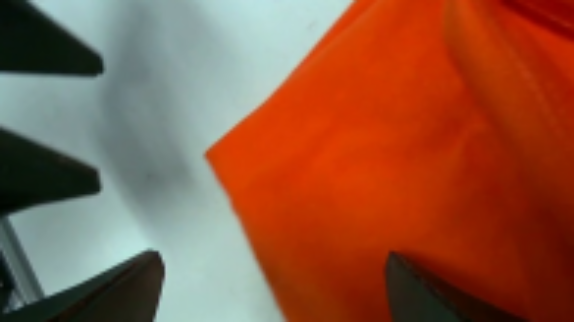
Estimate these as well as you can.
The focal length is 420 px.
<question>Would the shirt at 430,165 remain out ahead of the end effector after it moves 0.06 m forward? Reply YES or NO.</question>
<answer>NO.</answer>
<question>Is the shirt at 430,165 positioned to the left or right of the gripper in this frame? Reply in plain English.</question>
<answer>From the hand's current position, the shirt at 430,165 is to the right.</answer>
